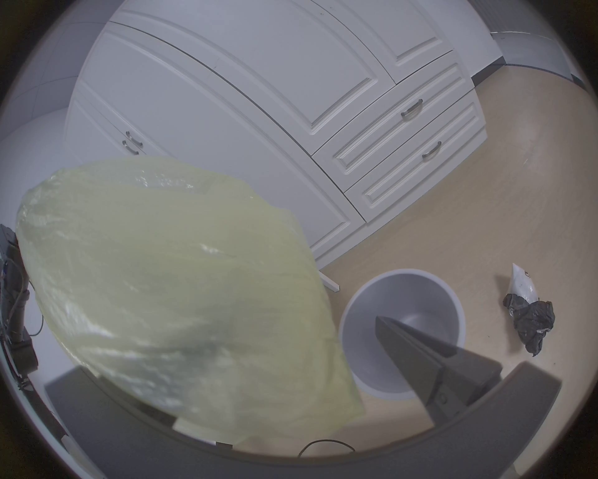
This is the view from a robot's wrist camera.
How far off is the surface at (308, 165) from whoever took this picture? No need to be exact.
The depth of the surface at (308, 165) is 21 in.
How far off is the surface at (188, 124) from whoever took this picture? No need to be exact.
The depth of the surface at (188, 124) is 16 in.
How far off is the surface at (406, 146) from whoever took this picture? No need to be exact.
The depth of the surface at (406, 146) is 19 in.
How far off is the surface at (281, 165) from whoever took this picture? No need to be exact.
The depth of the surface at (281, 165) is 20 in.
How far off is the surface at (208, 109) from whoever took this picture? No need to be exact.
The depth of the surface at (208, 109) is 15 in.
How far off is the surface at (444, 277) from whoever took this picture? No need to be exact.
The depth of the surface at (444, 277) is 15 in.
what depth is the surface at (388, 366) at
No need to be exact.
The estimated depth of the surface at (388, 366) from the camera is 12 in.
